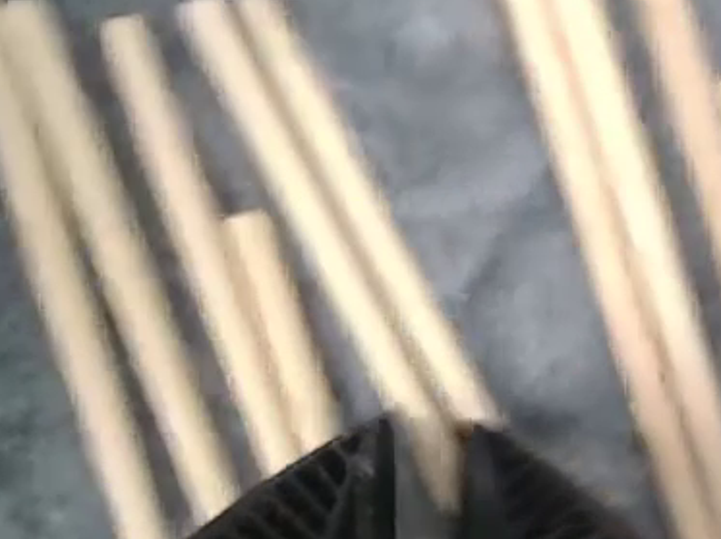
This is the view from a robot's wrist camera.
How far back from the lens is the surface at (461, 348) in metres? 0.124
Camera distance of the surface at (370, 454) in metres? 0.113
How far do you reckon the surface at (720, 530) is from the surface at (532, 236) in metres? 0.053
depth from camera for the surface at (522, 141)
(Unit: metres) 0.118
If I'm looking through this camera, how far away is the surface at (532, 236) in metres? 0.121
